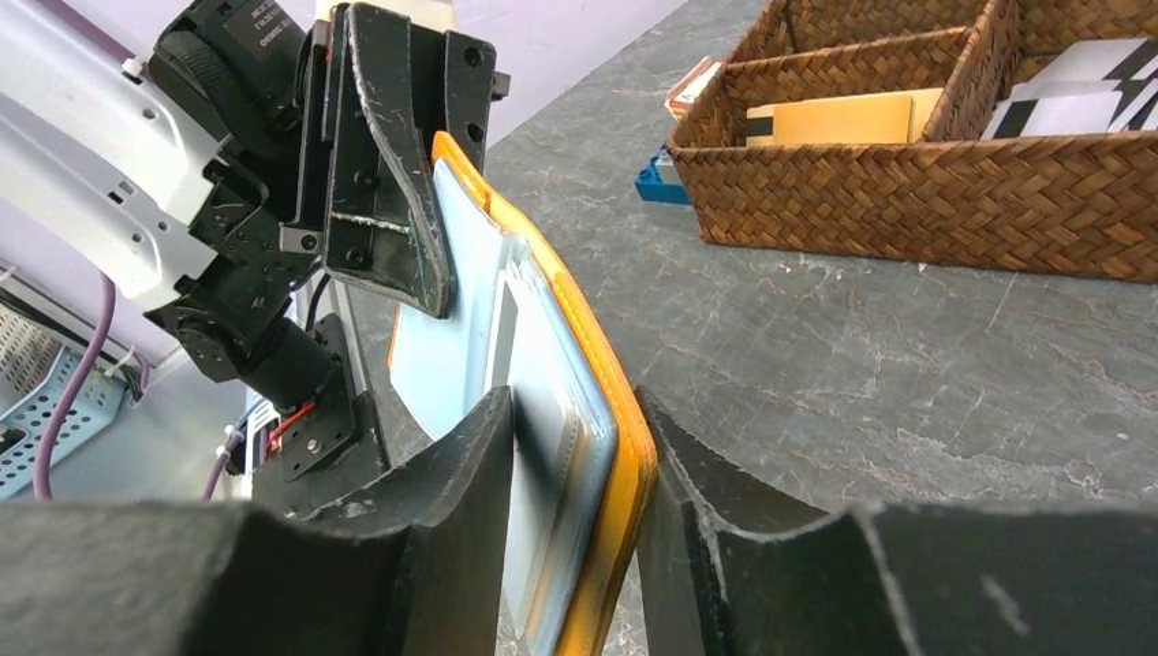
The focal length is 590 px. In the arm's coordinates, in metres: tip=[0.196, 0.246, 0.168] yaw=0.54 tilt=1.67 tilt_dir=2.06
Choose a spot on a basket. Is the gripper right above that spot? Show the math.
Basket: pixel (1035, 204)
Going straight down, the gripper lands at: (569, 396)
Gap right in the picture: about 0.174 m
Gap up in the picture: about 0.128 m
Picture right, in the arm's axes = (cos(yaw), sin(yaw)) = (cos(0.54), sin(0.54)) = (0.858, 0.514)
Picture up, in the arm's axes = (-sin(yaw), cos(yaw)) = (-0.514, 0.858)
Move = gap right * picture right + gap up * picture up = 0.174 * (0.858, 0.514) + 0.128 * (-0.514, 0.858) = (0.083, 0.199) m
New position = tip + move = (0.196, 0.246) + (0.083, 0.199) = (0.279, 0.445) m
Length of the move = sqrt(0.083^2 + 0.199^2) = 0.216 m
Lined up (within 0.02 m)? 0.216 >= 0.02, so no
